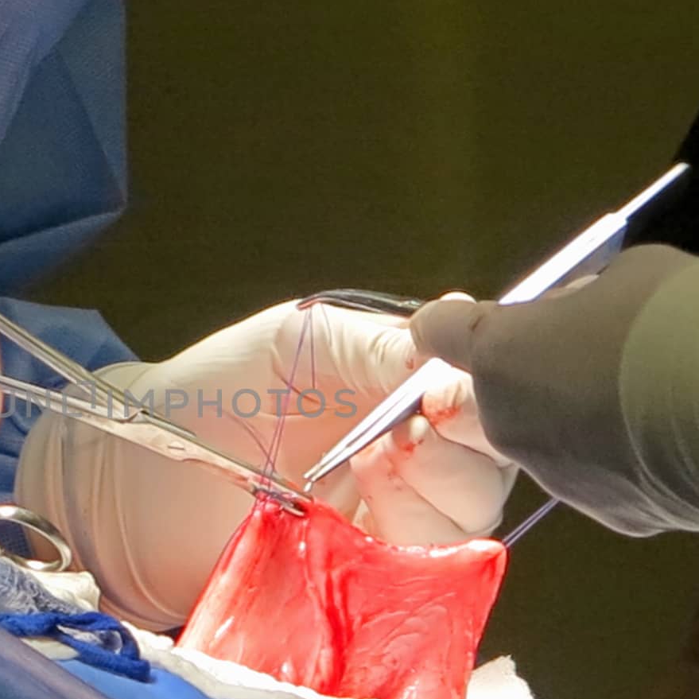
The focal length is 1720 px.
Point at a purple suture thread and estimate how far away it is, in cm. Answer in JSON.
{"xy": [291, 388], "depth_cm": 57.3}
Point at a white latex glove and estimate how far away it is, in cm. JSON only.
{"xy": [200, 509], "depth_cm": 57.6}
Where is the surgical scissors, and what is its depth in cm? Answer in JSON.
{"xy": [101, 392], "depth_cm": 53.8}
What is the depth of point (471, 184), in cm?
68.5
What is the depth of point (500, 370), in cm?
41.1
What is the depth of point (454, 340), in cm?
43.7
